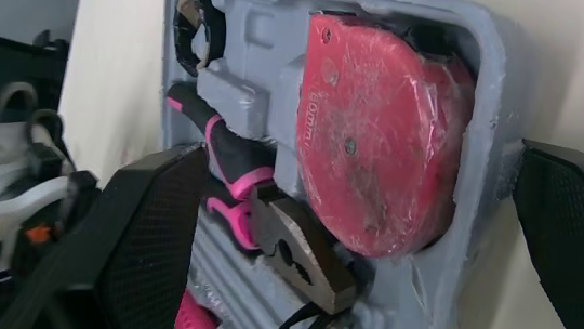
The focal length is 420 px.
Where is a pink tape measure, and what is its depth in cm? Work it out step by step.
Position in the image: (380, 145)
Edges: (363, 255), (395, 33)
Size in pixels = √((395 − 363)² + (255 − 33)²) = 224 px
True size ≈ 5.3 cm
Distance = focal length × true size / size in pixels = 420 × 5.3 / 224 = 9.9 cm
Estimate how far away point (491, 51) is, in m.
0.08
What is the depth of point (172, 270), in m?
0.08
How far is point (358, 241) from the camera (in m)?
0.10
